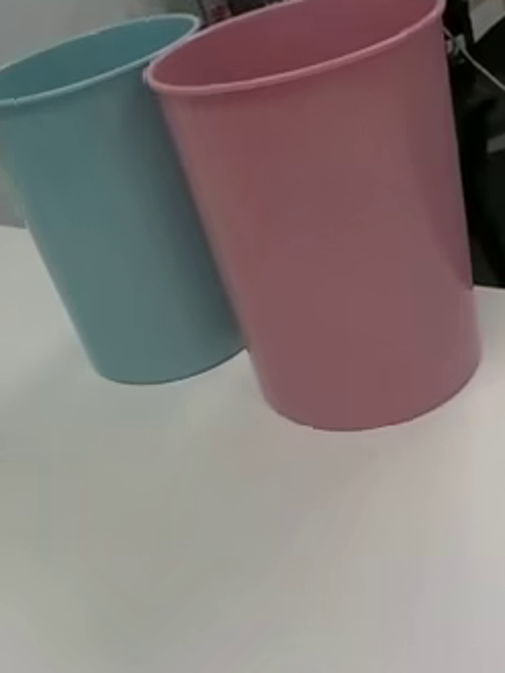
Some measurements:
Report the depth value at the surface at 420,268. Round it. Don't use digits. forty-three centimetres
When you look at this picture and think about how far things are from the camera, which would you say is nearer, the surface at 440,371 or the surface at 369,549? the surface at 369,549
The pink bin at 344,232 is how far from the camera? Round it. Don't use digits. forty-one centimetres
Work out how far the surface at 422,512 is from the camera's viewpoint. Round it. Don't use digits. forty-two centimetres
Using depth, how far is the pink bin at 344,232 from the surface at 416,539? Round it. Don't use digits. sixteen centimetres
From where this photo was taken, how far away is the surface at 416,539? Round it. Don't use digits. forty-one centimetres
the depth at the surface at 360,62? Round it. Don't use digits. thirty-six centimetres
